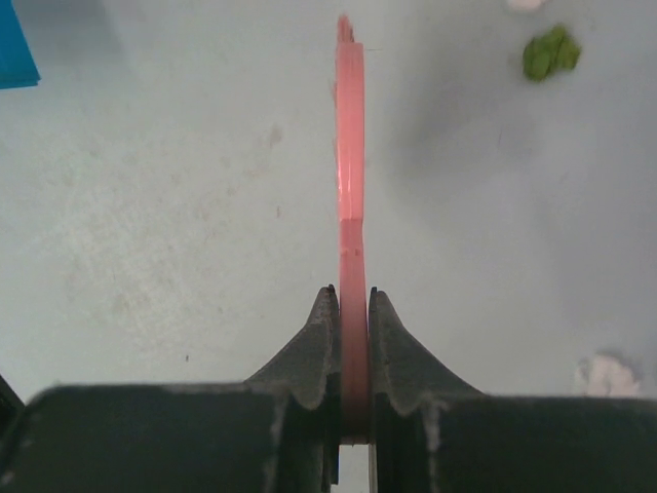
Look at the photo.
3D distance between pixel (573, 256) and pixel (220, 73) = 31.9 centimeters
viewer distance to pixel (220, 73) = 31.4 centimeters
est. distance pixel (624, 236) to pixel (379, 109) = 24.3 centimeters
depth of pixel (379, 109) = 32.7 centimeters
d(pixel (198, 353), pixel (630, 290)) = 37.9 centimeters
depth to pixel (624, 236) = 36.6 centimeters
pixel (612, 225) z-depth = 36.3 centimeters
